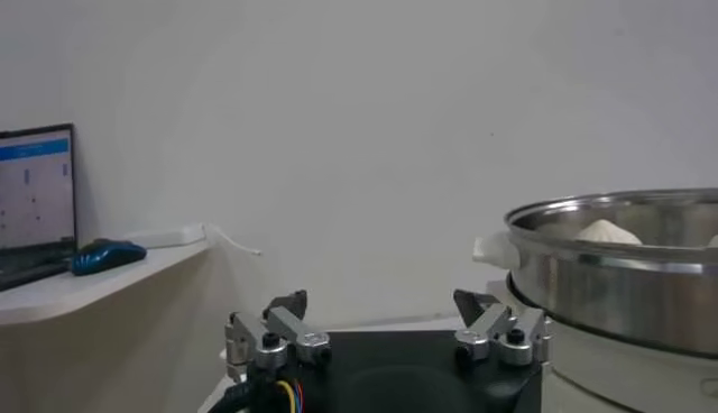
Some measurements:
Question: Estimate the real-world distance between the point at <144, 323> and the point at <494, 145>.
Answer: roughly 0.776 m

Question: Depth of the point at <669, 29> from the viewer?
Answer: That's 0.622 m.

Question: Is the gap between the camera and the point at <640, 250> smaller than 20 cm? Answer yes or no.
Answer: no

